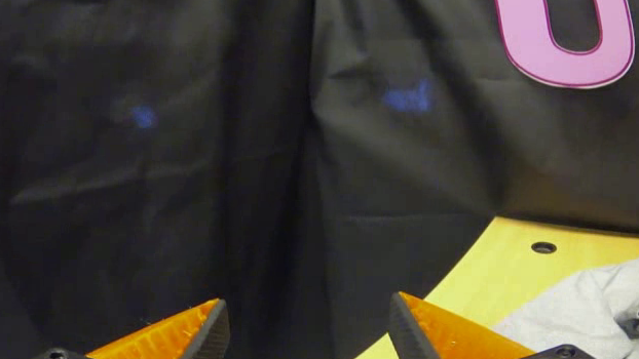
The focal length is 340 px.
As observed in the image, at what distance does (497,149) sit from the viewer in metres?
0.62

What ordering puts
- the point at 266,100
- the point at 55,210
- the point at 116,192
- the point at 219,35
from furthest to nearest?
the point at 266,100 > the point at 219,35 > the point at 116,192 > the point at 55,210

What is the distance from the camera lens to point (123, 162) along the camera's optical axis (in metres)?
0.34

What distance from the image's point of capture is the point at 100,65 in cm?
29.6

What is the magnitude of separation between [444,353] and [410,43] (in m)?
0.68

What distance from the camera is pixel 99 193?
31.6 centimetres

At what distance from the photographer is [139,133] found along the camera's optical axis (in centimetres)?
35.3

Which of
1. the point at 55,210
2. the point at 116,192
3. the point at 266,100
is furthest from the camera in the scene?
the point at 266,100

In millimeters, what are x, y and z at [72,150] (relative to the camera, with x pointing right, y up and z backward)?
(-270, 31, -285)

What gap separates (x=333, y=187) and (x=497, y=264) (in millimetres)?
411

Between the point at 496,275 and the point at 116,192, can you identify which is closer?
the point at 116,192

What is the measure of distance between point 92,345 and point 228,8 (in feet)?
1.95

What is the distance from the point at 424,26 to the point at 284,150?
42.7cm

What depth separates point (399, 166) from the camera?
0.69 meters

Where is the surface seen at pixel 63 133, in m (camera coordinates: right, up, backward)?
(-0.276, 0.051, -0.273)

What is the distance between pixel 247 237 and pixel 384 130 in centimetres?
38.4

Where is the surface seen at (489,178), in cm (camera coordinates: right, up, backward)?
(36.1, -0.4, -63.2)

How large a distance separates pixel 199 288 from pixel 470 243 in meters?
0.56

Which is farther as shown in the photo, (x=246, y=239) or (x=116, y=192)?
(x=246, y=239)

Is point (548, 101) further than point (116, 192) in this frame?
Yes

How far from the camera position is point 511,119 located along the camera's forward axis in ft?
1.91

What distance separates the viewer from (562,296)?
1.110ft

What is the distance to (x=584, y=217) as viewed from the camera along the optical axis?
0.53 meters
